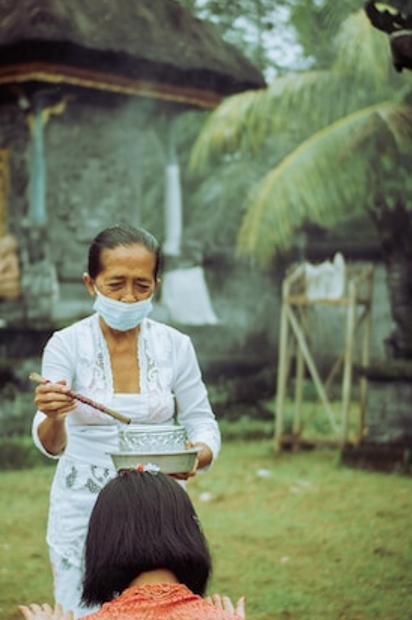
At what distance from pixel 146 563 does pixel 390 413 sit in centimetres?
770

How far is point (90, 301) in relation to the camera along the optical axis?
13098 mm

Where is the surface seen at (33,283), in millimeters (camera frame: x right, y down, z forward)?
(-2013, -308, 12043)

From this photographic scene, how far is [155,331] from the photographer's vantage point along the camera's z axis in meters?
3.08

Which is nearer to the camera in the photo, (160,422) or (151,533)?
(151,533)

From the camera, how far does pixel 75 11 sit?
1192 cm

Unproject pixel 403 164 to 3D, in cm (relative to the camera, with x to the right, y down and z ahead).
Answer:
(278, -204, 1459)

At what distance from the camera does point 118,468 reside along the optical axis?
260 centimetres

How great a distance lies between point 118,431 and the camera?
9.39ft

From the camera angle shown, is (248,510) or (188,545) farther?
(248,510)

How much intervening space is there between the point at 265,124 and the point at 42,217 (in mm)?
4390

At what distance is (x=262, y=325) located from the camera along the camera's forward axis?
15.8m

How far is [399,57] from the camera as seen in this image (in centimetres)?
553

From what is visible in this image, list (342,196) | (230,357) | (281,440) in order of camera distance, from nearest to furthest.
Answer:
(281,440), (230,357), (342,196)

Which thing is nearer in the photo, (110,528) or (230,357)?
(110,528)

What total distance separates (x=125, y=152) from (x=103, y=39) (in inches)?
80.6

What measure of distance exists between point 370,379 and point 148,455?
7.28 meters

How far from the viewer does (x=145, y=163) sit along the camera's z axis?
64.7 ft

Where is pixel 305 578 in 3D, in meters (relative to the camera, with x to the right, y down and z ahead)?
(0.57, 1.54, 5.97)

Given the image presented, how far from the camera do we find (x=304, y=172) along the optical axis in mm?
13876

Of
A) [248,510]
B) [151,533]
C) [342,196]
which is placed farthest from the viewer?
[342,196]

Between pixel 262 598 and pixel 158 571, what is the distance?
357cm

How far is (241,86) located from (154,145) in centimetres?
647
